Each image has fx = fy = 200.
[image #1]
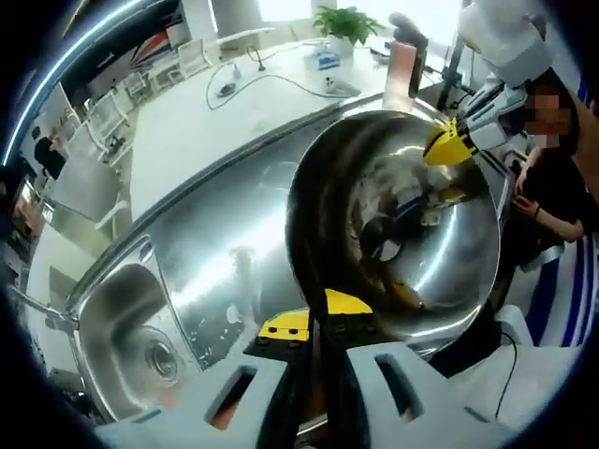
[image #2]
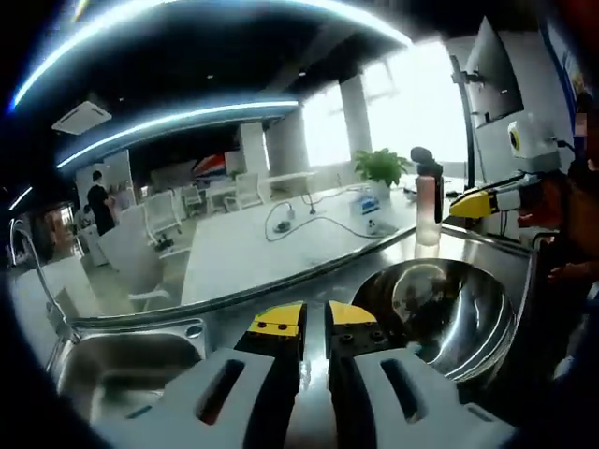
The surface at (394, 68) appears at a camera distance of 236 cm.
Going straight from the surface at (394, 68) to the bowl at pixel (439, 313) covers 358 cm.
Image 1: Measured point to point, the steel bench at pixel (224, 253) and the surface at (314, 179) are 18 cm apart.
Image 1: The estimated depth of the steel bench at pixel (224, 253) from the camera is 25 cm.
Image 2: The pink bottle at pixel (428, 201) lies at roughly 42 cm from the camera.
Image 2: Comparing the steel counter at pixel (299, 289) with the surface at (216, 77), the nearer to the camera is the steel counter at pixel (299, 289).
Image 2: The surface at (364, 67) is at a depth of 286 cm.
